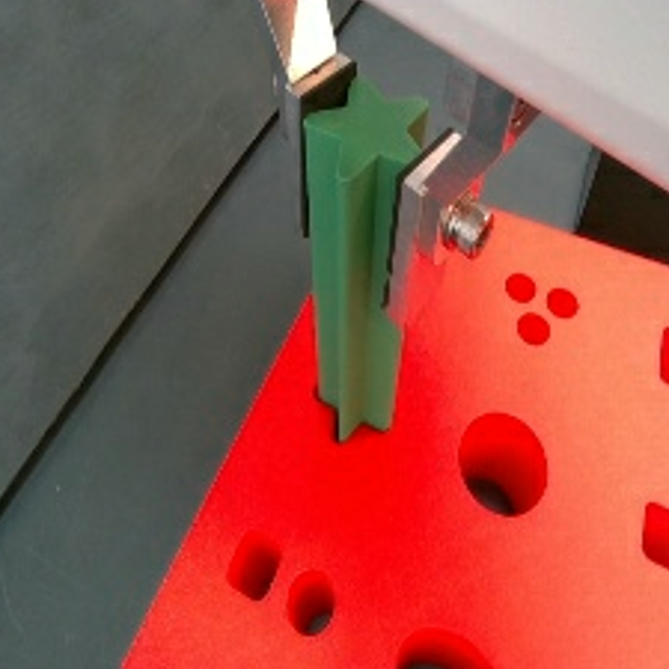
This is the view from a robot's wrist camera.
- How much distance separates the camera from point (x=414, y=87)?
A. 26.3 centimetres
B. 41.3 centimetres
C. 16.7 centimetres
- B
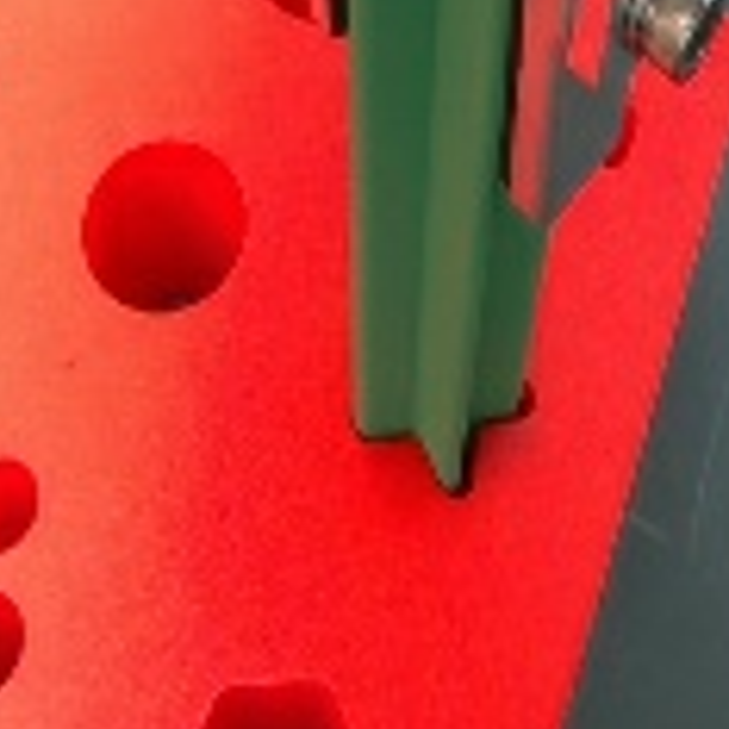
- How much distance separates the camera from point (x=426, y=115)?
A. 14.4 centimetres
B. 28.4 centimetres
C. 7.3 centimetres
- A
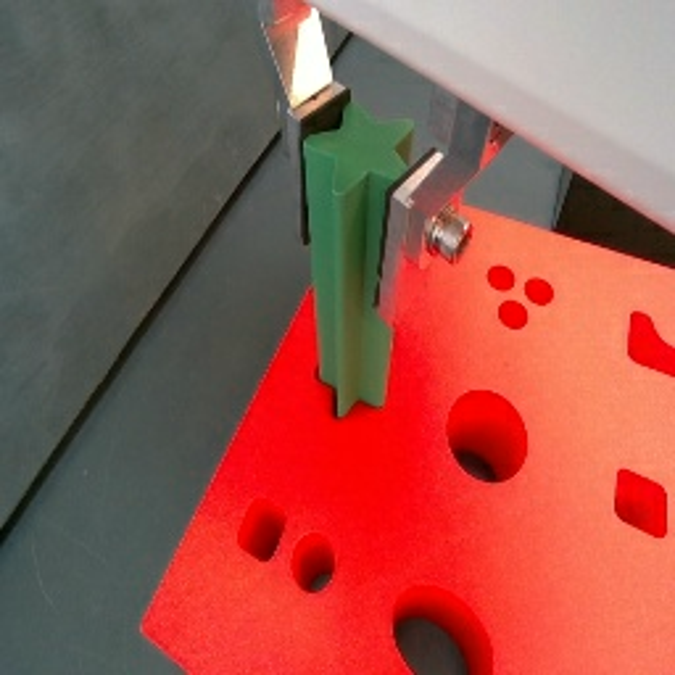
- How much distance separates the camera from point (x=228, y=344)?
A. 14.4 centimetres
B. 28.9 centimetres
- B
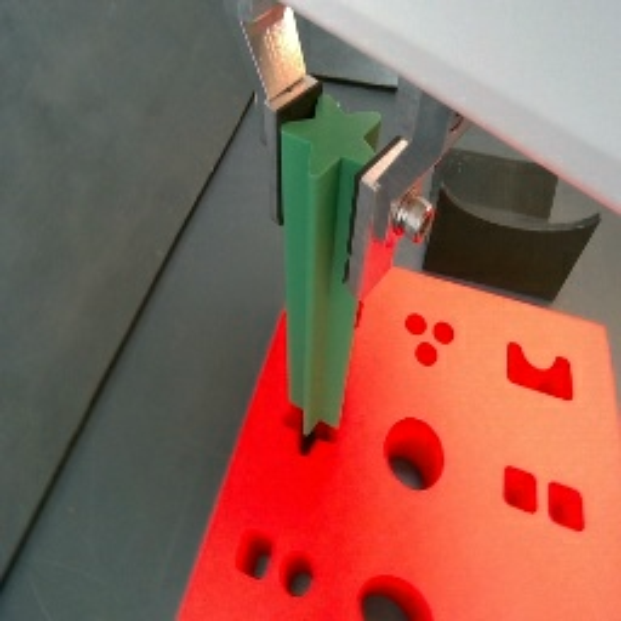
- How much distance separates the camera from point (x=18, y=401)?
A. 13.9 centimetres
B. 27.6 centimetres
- B
